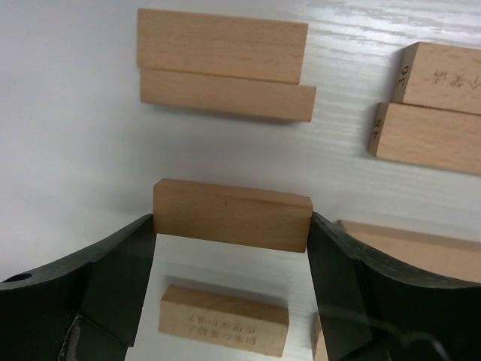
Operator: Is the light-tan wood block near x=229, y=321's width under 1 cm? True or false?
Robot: false
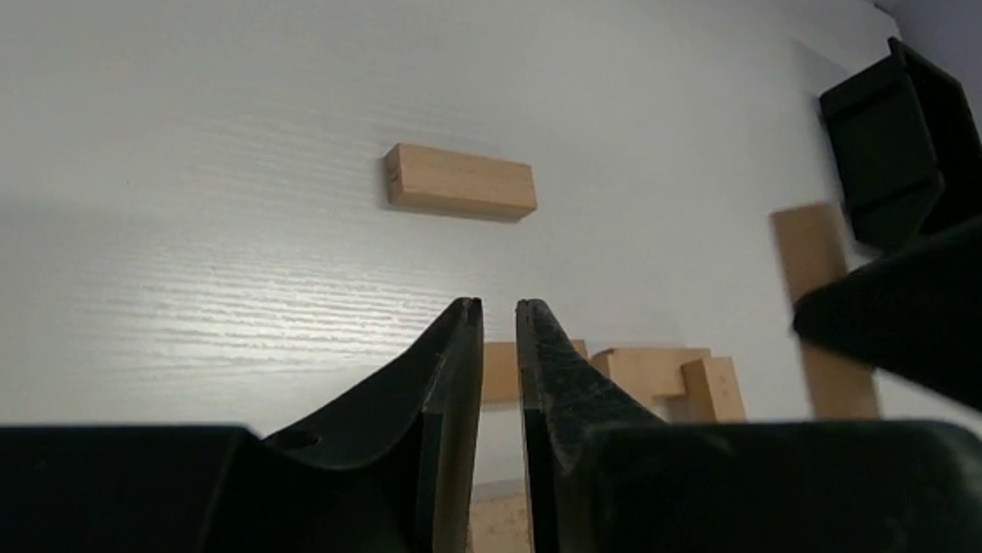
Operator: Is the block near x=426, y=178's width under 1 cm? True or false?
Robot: false
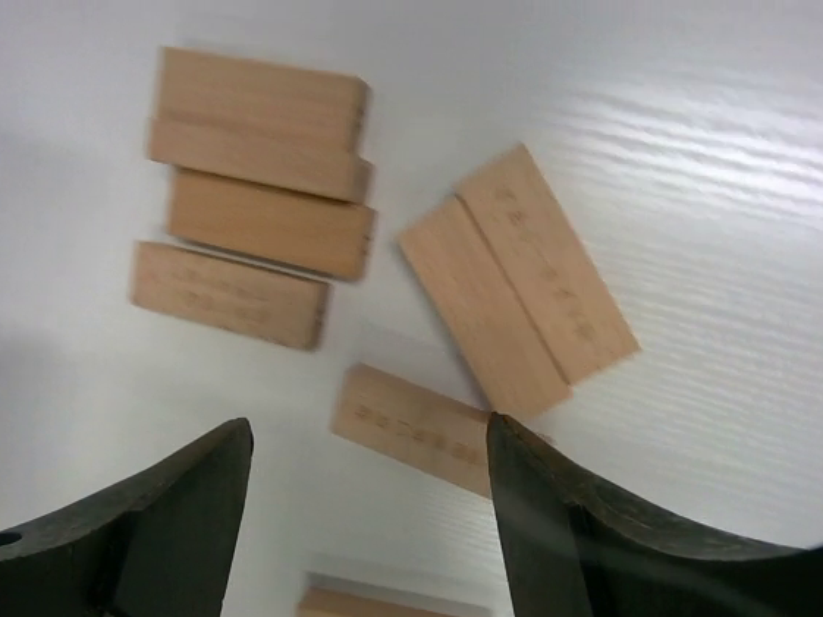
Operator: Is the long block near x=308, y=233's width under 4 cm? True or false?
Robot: true
